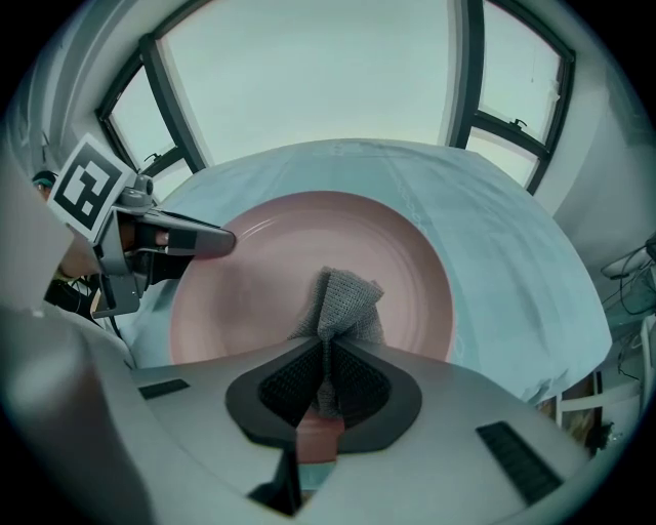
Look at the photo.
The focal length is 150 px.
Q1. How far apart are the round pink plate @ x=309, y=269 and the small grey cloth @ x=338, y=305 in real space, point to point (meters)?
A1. 0.065 m

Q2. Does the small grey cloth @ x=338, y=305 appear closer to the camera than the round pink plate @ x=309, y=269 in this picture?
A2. yep

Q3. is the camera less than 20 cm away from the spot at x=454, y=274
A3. yep

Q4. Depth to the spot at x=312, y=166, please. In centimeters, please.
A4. 34.2 cm

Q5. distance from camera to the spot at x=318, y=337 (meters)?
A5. 0.104 m

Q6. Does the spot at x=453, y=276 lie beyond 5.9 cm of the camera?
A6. yep

